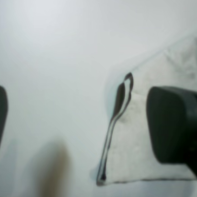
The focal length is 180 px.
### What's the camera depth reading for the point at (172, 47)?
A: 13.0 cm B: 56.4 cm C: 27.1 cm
C

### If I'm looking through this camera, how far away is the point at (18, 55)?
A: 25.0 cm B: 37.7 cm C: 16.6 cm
C

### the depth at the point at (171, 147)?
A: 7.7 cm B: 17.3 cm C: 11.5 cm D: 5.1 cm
A

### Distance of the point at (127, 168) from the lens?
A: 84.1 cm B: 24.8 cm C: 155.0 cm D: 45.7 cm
B

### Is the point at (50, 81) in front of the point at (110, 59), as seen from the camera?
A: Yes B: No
A

